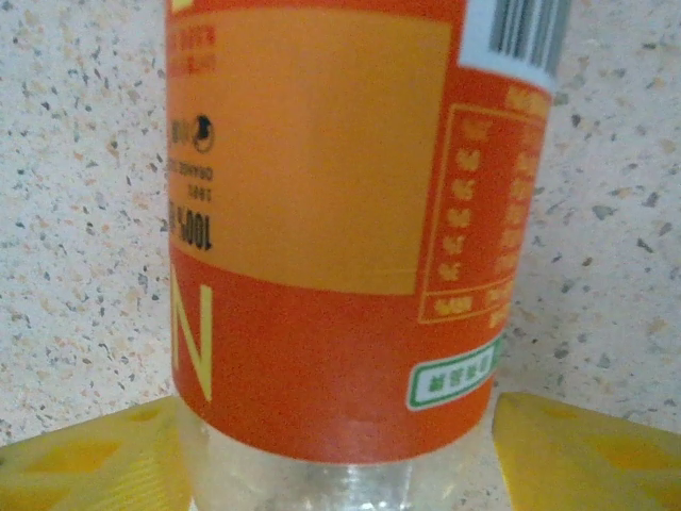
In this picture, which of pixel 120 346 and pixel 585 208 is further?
pixel 120 346

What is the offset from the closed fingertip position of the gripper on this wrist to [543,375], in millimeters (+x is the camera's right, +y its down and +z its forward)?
(48, -6, 9)

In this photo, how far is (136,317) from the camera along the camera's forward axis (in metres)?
0.121

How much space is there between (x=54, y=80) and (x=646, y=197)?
15.0 cm

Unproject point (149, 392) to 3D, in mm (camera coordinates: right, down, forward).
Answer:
(-58, 40, 126)

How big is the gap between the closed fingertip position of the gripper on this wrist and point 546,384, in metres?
0.050

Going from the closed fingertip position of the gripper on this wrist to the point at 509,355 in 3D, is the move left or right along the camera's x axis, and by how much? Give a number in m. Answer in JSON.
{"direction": "right", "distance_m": 0.040}

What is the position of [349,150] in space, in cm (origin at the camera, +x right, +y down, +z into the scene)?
(0.1, -1.1, 4.2)

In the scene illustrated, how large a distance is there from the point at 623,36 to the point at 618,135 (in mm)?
20

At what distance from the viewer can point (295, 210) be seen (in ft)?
0.145

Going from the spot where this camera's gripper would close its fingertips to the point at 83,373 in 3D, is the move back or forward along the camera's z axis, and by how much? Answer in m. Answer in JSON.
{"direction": "forward", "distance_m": 0.036}

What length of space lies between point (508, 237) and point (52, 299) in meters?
0.132

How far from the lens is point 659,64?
0.278 ft

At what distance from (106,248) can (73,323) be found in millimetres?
28

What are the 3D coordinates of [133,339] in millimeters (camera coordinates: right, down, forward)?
(-62, 24, 123)

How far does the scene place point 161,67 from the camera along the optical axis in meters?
0.105

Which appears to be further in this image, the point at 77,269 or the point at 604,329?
the point at 77,269

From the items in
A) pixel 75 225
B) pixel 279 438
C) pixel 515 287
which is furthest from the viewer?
pixel 75 225

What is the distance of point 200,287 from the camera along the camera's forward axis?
52 mm

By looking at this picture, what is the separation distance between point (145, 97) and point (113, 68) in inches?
0.45

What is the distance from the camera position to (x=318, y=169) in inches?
1.69

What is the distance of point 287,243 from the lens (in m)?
0.045

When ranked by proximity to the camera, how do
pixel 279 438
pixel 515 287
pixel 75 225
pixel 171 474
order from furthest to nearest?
1. pixel 75 225
2. pixel 515 287
3. pixel 171 474
4. pixel 279 438

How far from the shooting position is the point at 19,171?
120mm

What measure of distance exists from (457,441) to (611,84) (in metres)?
0.080

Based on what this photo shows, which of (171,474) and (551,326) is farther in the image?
(551,326)

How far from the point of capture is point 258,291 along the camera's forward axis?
48 mm
